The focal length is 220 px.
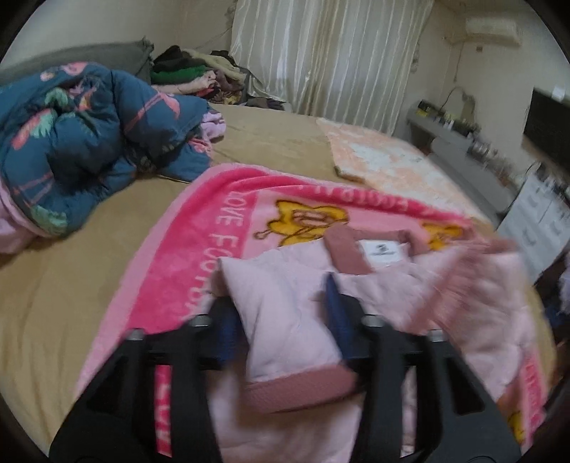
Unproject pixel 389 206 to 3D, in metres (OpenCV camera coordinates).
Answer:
(0.277, -0.053, 0.531)

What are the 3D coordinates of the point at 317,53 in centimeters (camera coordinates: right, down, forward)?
(35.3, -187.1, 181.4)

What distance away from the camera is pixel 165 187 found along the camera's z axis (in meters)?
0.511

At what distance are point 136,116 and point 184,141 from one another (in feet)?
0.609

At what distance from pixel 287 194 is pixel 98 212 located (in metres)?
0.483

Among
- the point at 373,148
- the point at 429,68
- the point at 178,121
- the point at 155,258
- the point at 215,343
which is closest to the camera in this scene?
the point at 215,343

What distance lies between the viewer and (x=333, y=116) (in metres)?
2.330

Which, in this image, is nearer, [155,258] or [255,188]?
[155,258]

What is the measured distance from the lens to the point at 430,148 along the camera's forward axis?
1987 millimetres

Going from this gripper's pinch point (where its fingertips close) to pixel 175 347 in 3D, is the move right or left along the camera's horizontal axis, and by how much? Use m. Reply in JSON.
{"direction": "left", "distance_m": 0.038}

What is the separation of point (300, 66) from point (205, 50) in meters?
1.100

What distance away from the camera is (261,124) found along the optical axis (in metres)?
1.044

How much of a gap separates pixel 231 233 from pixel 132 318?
0.237 metres

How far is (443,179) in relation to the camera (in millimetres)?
919

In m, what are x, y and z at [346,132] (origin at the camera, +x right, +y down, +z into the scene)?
(0.366, -0.562, 1.190)

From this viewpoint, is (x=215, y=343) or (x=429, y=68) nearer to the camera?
(x=215, y=343)

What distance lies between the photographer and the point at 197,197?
448mm

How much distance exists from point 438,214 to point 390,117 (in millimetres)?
2311

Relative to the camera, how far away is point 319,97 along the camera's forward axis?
2160mm

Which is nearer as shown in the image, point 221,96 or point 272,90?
point 221,96

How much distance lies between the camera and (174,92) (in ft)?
4.389

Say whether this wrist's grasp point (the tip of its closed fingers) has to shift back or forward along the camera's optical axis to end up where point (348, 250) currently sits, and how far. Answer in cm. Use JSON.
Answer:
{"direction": "forward", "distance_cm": 21.9}

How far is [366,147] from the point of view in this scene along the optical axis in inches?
40.09

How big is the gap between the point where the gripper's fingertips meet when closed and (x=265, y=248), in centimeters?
26.7

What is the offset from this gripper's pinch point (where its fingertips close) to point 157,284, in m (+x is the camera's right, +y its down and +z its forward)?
(-0.202, 0.057, 0.169)

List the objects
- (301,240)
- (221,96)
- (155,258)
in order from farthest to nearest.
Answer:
(221,96), (301,240), (155,258)

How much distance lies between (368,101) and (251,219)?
8.312ft
